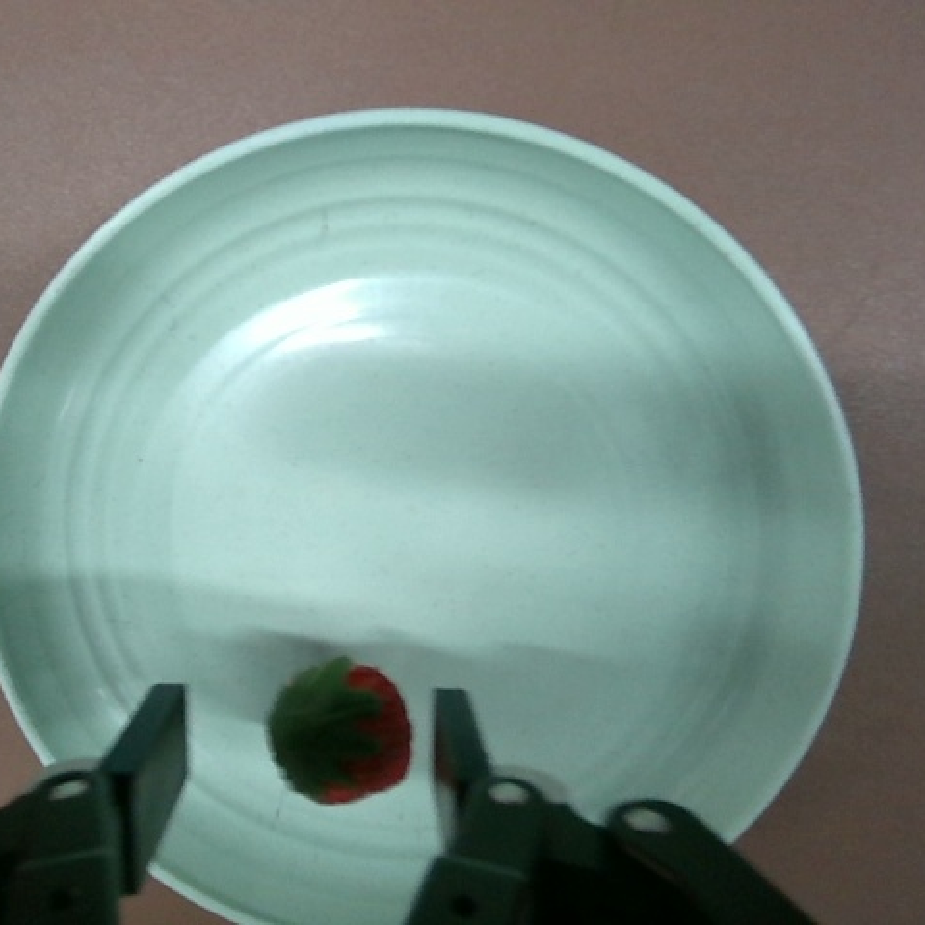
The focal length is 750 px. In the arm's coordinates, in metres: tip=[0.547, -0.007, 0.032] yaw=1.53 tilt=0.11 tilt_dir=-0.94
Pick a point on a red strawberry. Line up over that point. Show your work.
Red strawberry: pixel (338, 723)
Spot straight below the gripper: (314, 730)
Offset right in the picture ≈ 0.006 m
Offset up in the picture ≈ 0.001 m
Picture right, in the arm's axes = (cos(yaw), sin(yaw)) = (cos(1.53), sin(1.53)) = (0.041, 0.999)
Picture up, in the arm's axes = (-sin(yaw), cos(yaw)) = (-0.999, 0.041)
Move = offset right × picture right + offset up × picture up = 0.006 × (0.041, 0.999) + 0.001 × (-0.999, 0.041) = (-0.001, 0.006) m
Goal = tip + move = (0.547, -0.007) + (-0.001, 0.006) = (0.546, -0.001) m
Length of the move = √((-0.001)² + 0.006²) = 0.006 m
Lined up before moving (within 0.02 m)? 0.006 < 0.02, so yes
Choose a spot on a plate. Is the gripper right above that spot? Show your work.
Plate: pixel (419, 394)
Spot straight below the gripper: (314, 730)
Offset right in the picture ≈ 0.025 m
Offset up in the picture ≈ 0.077 m
Picture right, in the arm's axes = (cos(yaw), sin(yaw)) = (cos(1.53), sin(1.53)) = (0.041, 0.999)
Picture up, in the arm's axes = (-sin(yaw), cos(yaw)) = (-0.999, 0.041)
Move = offset right × picture right + offset up × picture up = 0.025 × (0.041, 0.999) + 0.077 × (-0.999, 0.041) = (-0.076, 0.028) m
Goal = tip + move = (0.547, -0.007) + (-0.076, 0.028) = (0.471, 0.021) m
Length of the move = √((-0.076)² + 0.028²) = 0.081 m
Lined up (within 0.02 m)? 0.081 ≥ 0.02, so no
